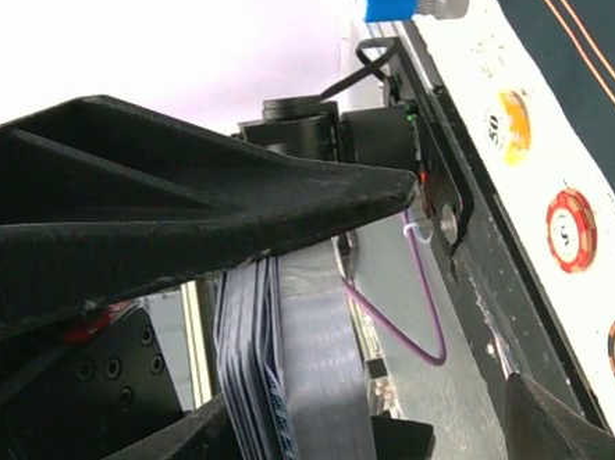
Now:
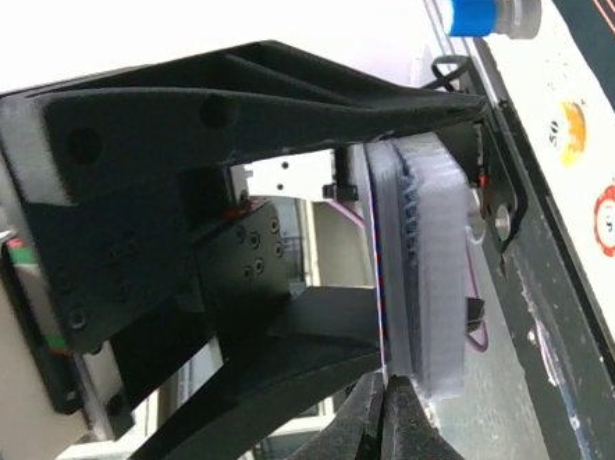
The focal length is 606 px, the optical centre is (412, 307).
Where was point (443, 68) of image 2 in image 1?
[370, 53]
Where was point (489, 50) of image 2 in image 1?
[417, 30]
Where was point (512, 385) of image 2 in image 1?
[476, 397]
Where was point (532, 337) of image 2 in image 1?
[491, 350]
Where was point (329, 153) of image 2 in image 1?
hidden
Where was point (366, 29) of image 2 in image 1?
[286, 11]
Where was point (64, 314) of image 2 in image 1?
out of view
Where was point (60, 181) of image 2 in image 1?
out of view
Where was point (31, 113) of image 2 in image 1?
out of view
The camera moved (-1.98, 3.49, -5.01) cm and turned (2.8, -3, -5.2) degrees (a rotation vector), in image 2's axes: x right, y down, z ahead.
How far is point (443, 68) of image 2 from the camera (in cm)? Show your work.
Match in image 1: (370, 53)
Lens distortion: small
Without the rotation = (370, 53) rotated by (-2.8, 3, 5.2) degrees = (424, 86)
Shift in x = 424 − 443 = -19 px
Pixels from centre = 424 − 412 = 12 px
Depth = (focal length × move right − pixels from centre × move ahead) ÷ shift = (606 × (-1.98) − 12 × (-5.01)) ÷ (-19) = (-1199.88 − (-60.12)) ÷ (-19) = -1139.76 ÷ (-19) = 60.0 cm
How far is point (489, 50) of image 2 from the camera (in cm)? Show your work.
Match in image 1: (417, 30)
Lens distortion: small
Without the rotation = (417, 30) rotated by (-2.8, 3, 5.2) degrees = (472, 67)
Shift in x = 472 − 489 = -17 px
Pixels from centre = 472 − 412 = 60 px
Depth = (focal length × move right − pixels from centre × move ahead) ÷ shift = (606 × (-1.98) − 60 × (-5.01)) ÷ (-17) = (-1199.88 − (-300.6)) ÷ (-17) = -899.28 ÷ (-17) = 52.9 cm
